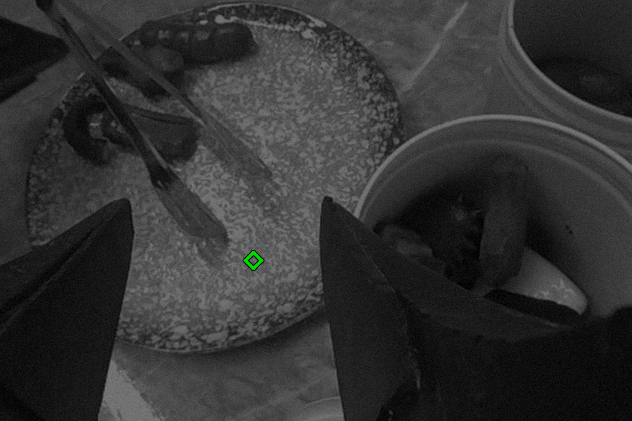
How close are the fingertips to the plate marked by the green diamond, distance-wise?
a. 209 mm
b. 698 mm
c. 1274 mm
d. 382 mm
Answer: a. 209 mm
